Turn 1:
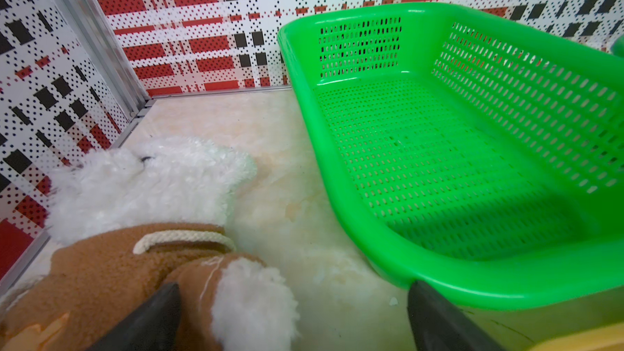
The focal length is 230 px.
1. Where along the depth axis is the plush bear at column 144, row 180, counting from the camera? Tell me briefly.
Looks like 15.2 centimetres.
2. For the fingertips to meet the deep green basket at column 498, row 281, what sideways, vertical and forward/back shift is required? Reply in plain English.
Looks like 7.9 centimetres to the right, 0.9 centimetres up and 0.1 centimetres back.
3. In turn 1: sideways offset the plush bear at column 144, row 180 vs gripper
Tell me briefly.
About 9.7 centimetres to the left, I think.
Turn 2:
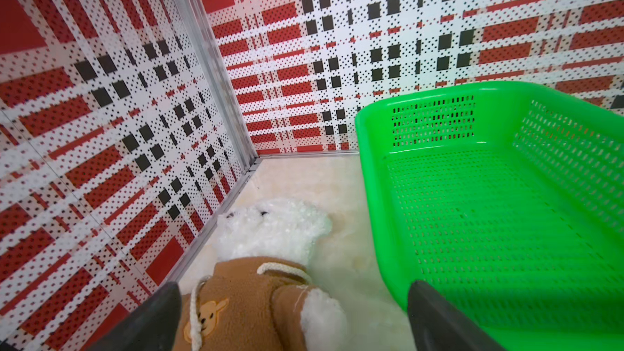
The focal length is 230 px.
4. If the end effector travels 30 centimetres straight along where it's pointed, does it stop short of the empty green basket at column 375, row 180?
no
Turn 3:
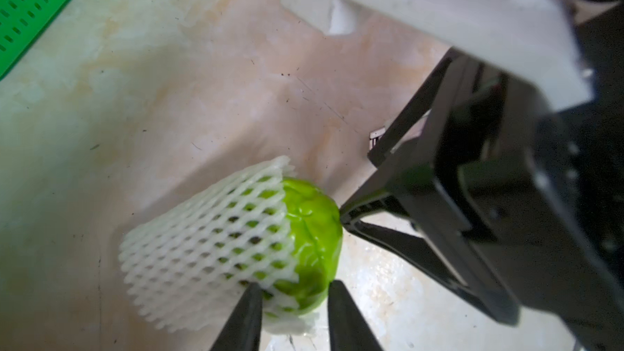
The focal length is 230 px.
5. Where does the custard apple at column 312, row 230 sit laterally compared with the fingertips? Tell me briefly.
Approximately 0.8 centimetres to the right.
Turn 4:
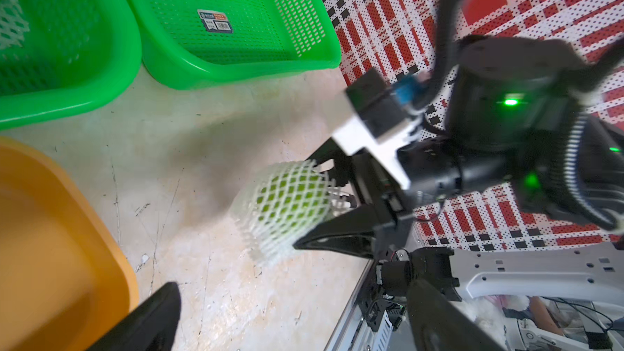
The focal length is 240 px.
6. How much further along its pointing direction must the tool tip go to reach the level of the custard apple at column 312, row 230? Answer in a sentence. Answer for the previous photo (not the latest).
The custard apple at column 312, row 230 is 2.3 centimetres ahead.
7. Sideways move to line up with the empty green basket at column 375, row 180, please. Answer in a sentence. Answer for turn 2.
I'd say 9.1 centimetres to the right.
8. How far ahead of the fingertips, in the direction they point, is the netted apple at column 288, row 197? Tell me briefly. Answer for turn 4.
About 10.9 centimetres along the axis.
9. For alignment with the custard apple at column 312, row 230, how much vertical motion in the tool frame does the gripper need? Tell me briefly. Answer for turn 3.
Looks like 1.1 centimetres up.
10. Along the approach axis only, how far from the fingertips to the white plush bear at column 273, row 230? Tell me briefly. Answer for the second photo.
13.1 centimetres more.
